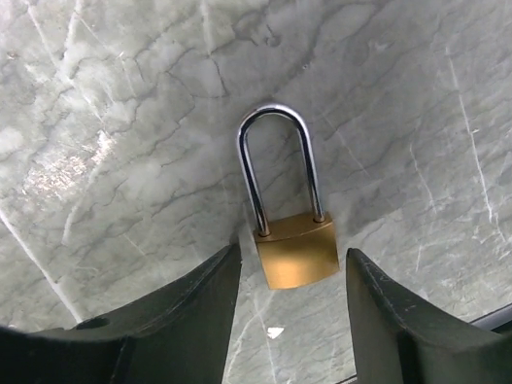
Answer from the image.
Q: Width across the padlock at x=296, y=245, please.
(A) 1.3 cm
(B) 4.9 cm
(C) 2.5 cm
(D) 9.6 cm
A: (C)
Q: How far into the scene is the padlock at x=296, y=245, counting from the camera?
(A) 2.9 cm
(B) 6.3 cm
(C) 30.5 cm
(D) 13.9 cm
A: (D)
